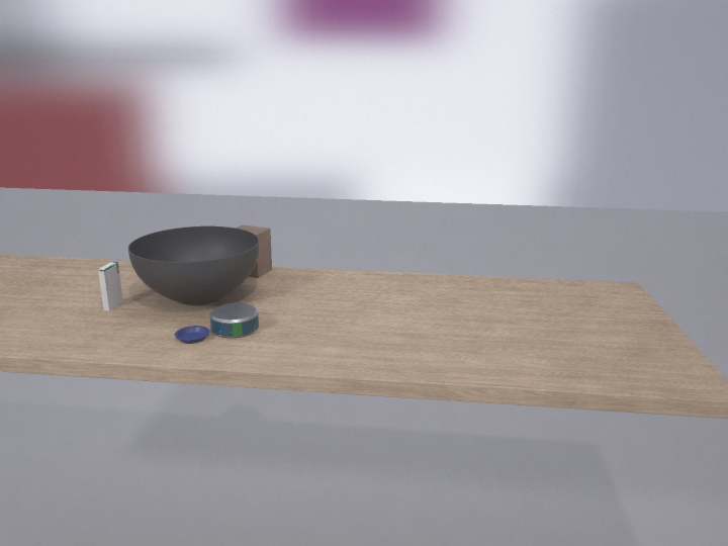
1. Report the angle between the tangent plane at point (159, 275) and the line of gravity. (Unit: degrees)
14°
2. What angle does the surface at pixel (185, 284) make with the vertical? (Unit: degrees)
25°
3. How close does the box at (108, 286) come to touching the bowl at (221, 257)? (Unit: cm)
2.6 cm
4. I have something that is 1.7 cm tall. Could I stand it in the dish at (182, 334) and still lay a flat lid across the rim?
nope
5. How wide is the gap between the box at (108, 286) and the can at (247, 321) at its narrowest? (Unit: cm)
22.4 cm
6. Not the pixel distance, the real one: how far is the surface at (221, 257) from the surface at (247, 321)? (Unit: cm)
30.6 cm
